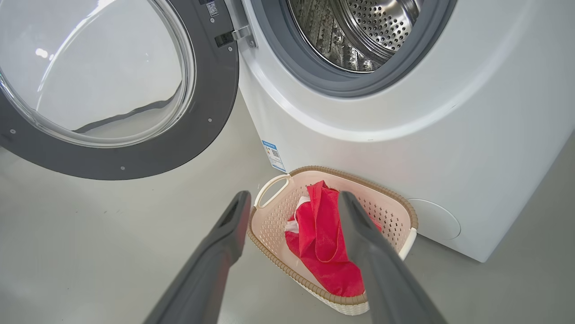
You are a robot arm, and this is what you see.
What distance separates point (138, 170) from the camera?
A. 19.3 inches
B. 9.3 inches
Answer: A
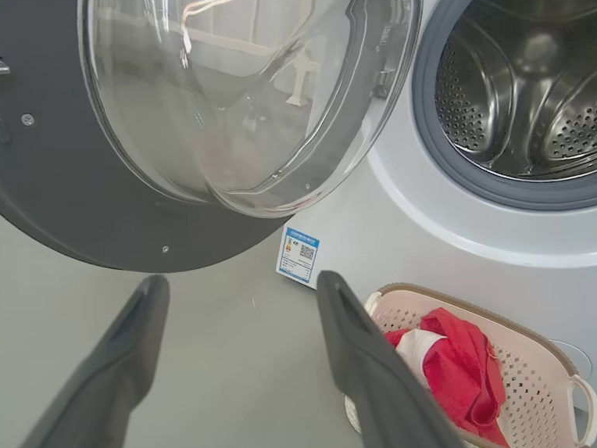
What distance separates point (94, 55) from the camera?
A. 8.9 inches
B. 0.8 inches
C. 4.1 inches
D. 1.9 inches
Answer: A
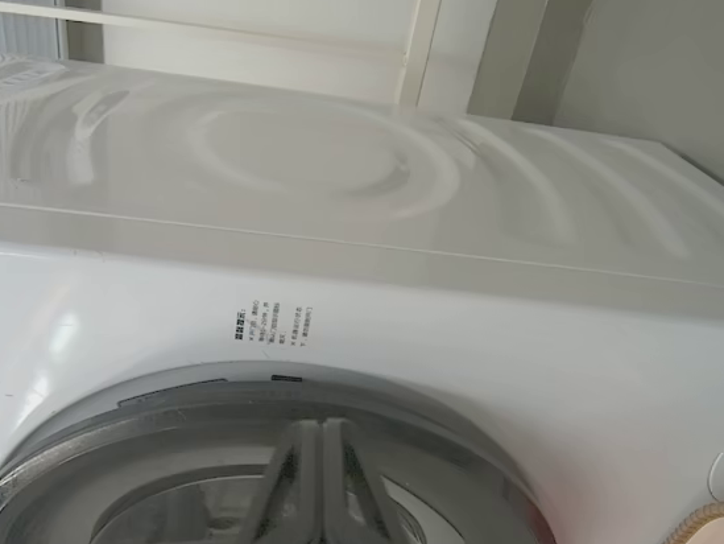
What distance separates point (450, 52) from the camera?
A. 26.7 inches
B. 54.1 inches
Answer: B
